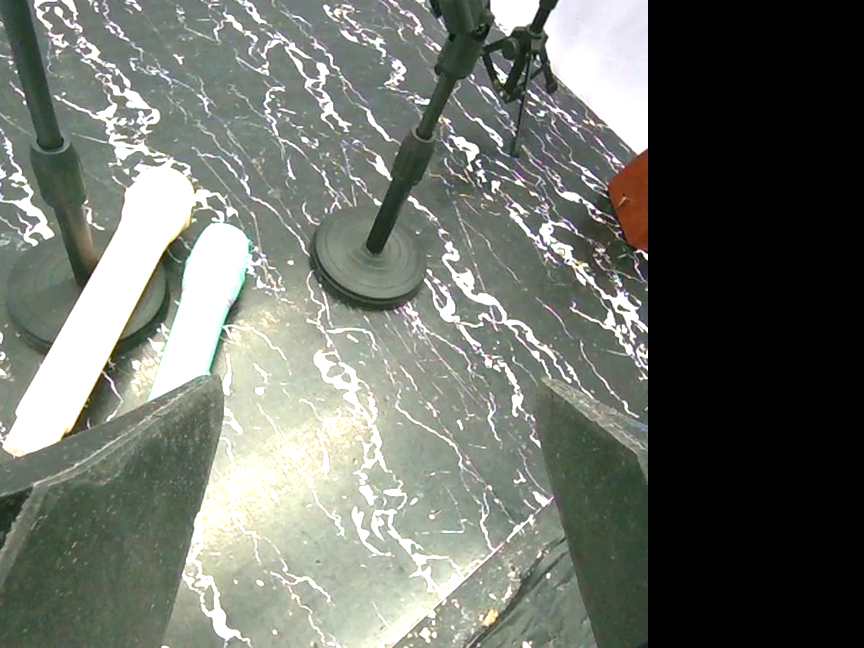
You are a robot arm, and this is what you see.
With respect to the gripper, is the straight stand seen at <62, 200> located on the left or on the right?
left

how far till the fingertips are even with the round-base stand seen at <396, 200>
approximately 0.266 m

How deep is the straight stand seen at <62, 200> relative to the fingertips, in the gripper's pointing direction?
approximately 0.169 m

